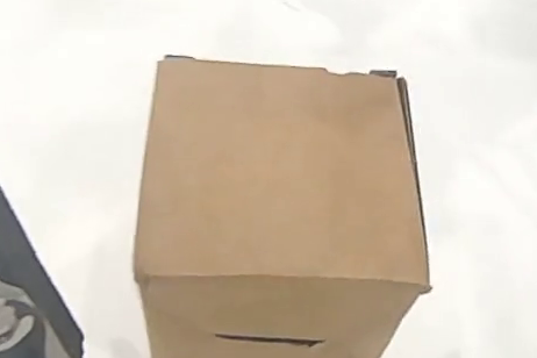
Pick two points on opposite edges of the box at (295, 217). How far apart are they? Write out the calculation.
Actual span ≈ 7.5 cm
Endpoints: (138, 217), (422, 217)
Apparent span = 422 − 138 = 284 px
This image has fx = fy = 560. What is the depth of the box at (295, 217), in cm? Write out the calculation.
Depth = focal length × actual span / apparent span = 560 × 7.5 / 284 = 14.8 cm
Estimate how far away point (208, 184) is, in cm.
15.1
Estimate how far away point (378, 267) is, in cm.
14.2
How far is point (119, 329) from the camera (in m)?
0.207
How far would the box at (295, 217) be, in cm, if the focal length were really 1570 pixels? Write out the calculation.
Depth = focal length × actual span / apparent span = 1570 × 7.5 / 284 = 41.5 cm
